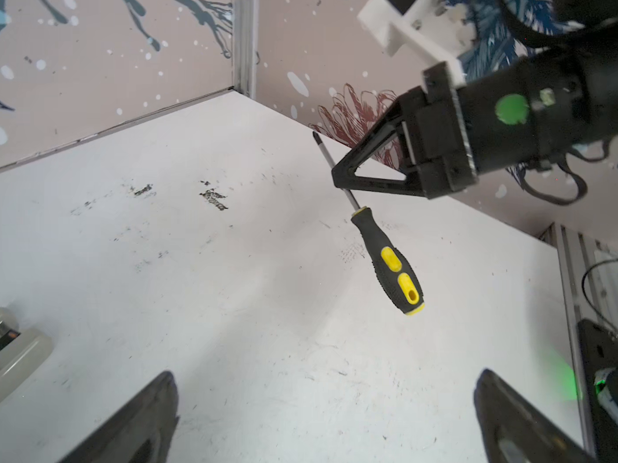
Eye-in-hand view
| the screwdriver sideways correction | 5 centimeters to the right |
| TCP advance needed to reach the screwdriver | 11 centimeters |
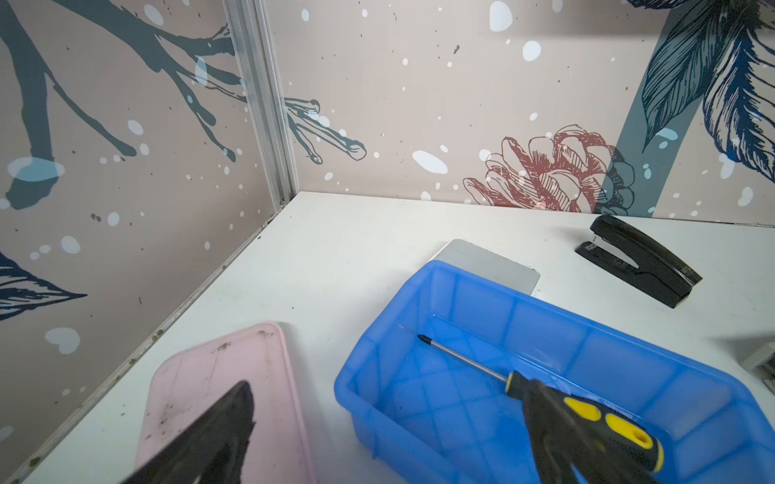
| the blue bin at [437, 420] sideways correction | 4 centimeters to the right |
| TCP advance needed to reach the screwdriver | 3 centimeters |
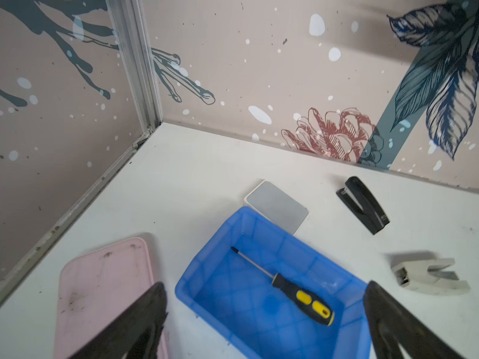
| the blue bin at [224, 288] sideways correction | 5 centimeters to the left |
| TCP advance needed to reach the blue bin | 11 centimeters |
